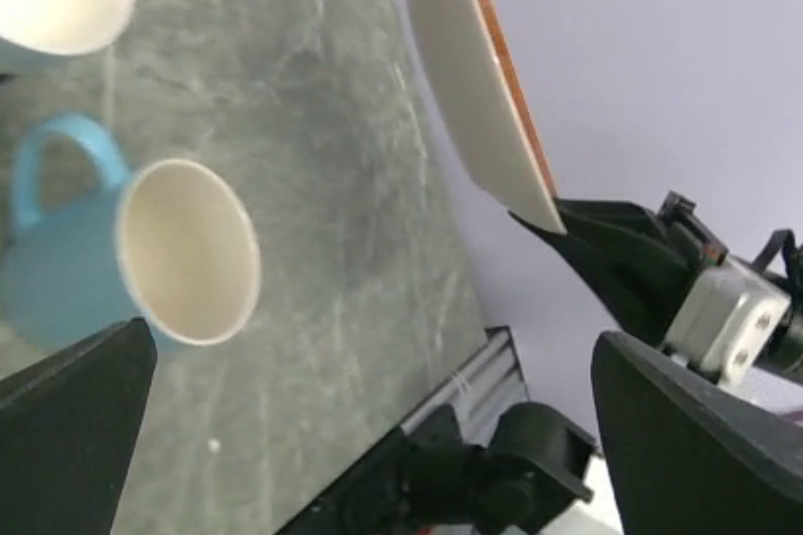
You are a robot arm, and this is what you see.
Going by the image alone, is the mug at (158, 246) on the right or the left of the tan plate at (461, 40)?
Answer: left
With the mug at (158, 246) as the fixed target, is the tan plate at (461, 40) moved down or up in the image?
Answer: down
